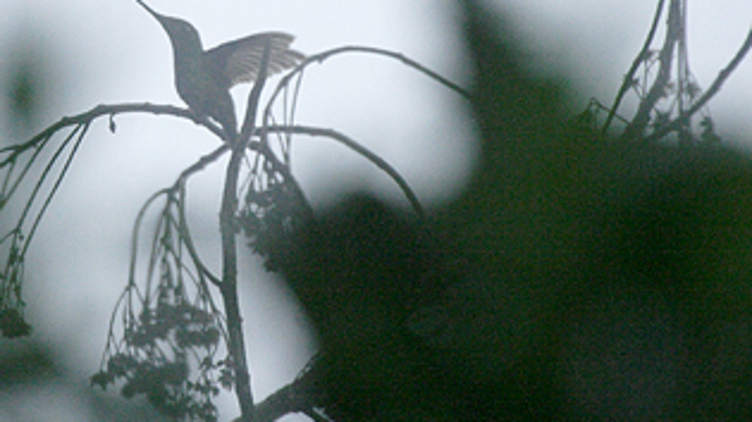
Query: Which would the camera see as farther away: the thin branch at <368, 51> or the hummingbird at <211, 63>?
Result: Farther: the hummingbird
